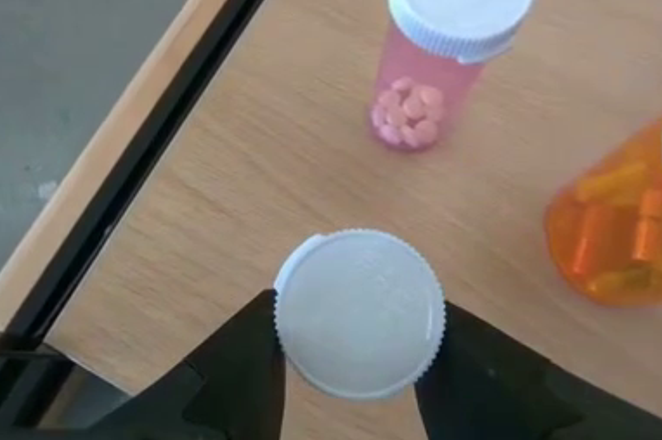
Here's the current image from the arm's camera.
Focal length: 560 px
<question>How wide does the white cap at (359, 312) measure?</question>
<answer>0.026 metres</answer>
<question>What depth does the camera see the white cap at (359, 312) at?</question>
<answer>Its depth is about 0.086 metres.</answer>
